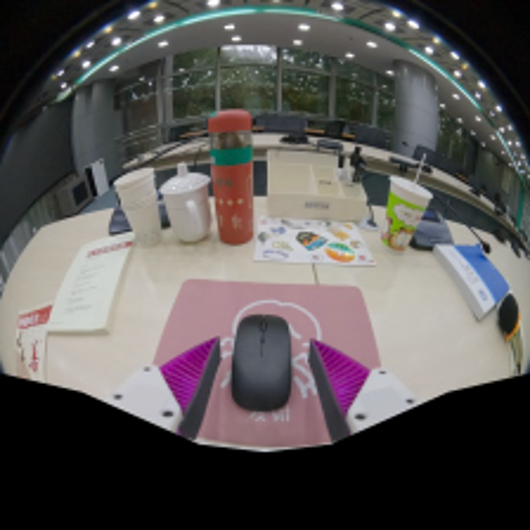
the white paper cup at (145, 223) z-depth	330 mm
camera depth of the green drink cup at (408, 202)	273 mm
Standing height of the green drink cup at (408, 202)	134 mm
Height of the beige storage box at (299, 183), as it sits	112 mm
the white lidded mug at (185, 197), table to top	119 mm
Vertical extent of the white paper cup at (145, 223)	82 mm
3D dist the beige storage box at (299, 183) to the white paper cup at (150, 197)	306 mm
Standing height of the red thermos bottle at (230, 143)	215 mm
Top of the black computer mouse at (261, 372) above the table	31 mm
